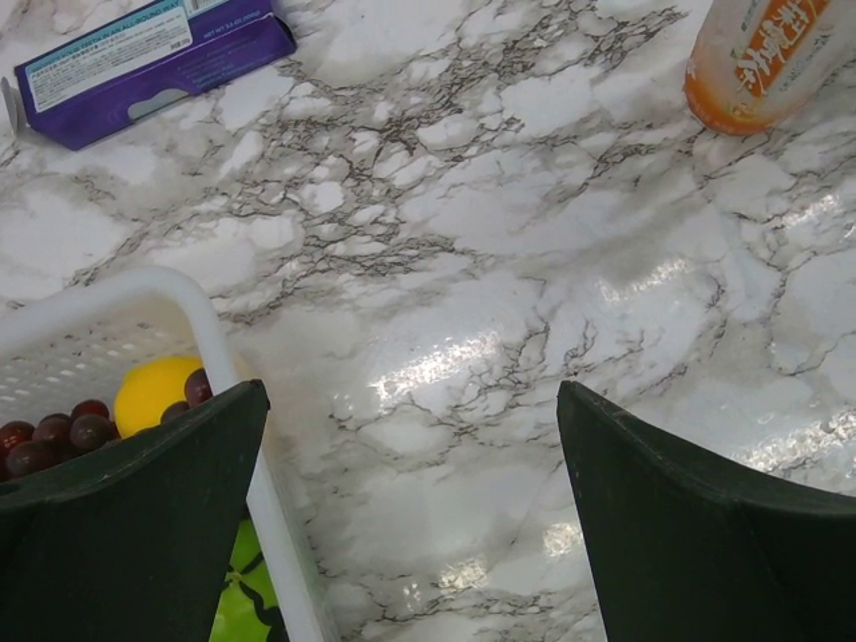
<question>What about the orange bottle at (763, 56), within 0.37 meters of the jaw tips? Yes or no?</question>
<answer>yes</answer>
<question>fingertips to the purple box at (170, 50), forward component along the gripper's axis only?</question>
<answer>About 276 millimeters.</answer>
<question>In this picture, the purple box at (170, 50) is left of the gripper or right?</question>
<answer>Easy: left.</answer>
